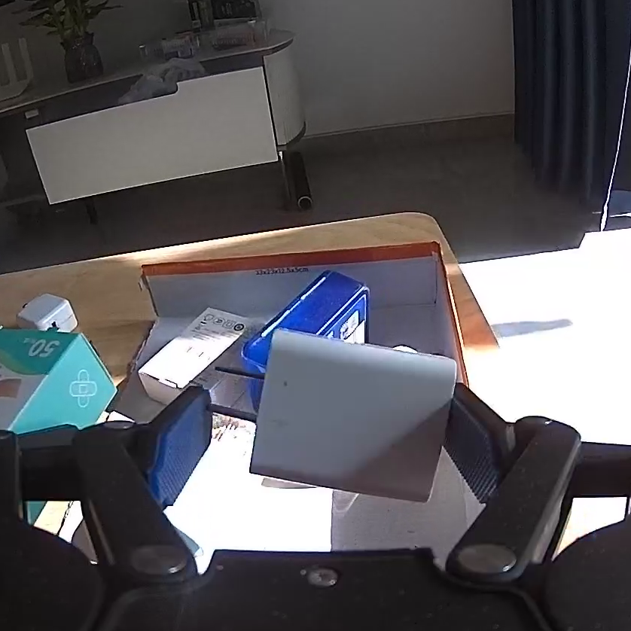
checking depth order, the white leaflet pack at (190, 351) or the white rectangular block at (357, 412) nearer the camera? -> white rectangular block
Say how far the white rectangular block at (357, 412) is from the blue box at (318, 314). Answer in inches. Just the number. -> 7.7
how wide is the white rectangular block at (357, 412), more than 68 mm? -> No
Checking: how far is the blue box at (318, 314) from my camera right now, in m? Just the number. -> 0.309
